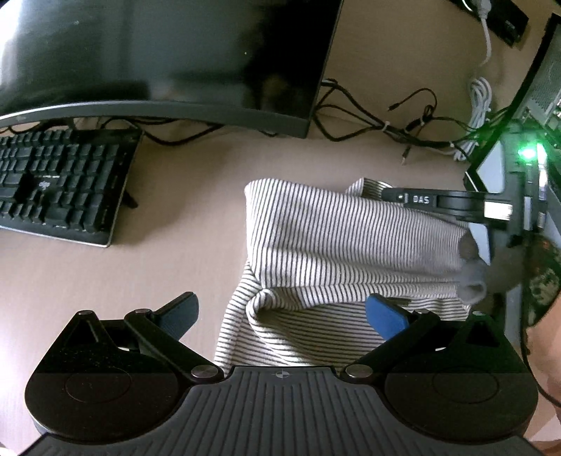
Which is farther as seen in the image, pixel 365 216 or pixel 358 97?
pixel 358 97

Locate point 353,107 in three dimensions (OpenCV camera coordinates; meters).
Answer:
(0.119, -0.204, 0.382)

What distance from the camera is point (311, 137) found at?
14.66 inches

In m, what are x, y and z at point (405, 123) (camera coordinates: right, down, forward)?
(0.217, -0.188, 0.392)

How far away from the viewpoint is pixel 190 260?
0.745 feet

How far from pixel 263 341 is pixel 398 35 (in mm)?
432

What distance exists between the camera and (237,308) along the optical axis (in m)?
0.202

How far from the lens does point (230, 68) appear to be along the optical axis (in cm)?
17.9

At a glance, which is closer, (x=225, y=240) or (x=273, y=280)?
(x=273, y=280)

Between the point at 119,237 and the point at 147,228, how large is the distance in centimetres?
3.1

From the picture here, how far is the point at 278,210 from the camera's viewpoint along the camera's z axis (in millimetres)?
229

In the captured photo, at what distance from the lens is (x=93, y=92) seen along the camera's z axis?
0.592ft

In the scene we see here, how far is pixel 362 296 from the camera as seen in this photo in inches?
7.77

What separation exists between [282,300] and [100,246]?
173 millimetres

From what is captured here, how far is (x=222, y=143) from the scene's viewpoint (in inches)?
12.99

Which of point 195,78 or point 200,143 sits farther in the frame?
point 200,143

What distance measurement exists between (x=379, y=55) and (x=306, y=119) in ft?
0.783

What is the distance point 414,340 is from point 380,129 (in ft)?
1.286

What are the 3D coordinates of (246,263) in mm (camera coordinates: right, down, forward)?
(-30, 27, 227)

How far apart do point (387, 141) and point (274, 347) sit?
38.2 centimetres

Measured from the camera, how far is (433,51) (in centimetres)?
28.9

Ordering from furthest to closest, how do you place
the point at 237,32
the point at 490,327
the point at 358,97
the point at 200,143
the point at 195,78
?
the point at 358,97
the point at 200,143
the point at 195,78
the point at 237,32
the point at 490,327

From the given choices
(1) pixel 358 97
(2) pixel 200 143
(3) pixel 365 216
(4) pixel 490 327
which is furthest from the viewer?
(1) pixel 358 97
